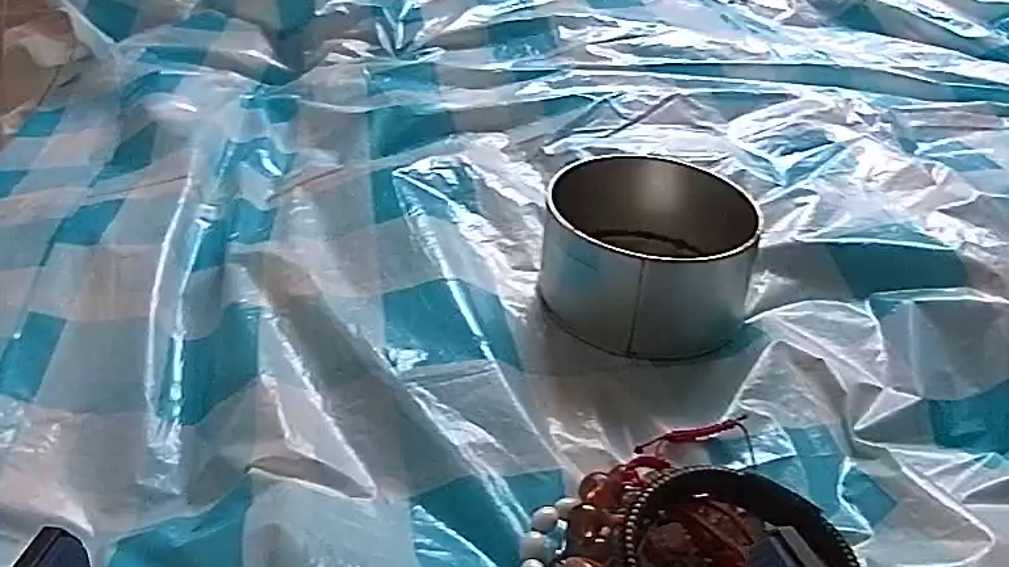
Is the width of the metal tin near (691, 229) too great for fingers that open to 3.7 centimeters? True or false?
True
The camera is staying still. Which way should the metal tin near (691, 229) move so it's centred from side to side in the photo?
Left
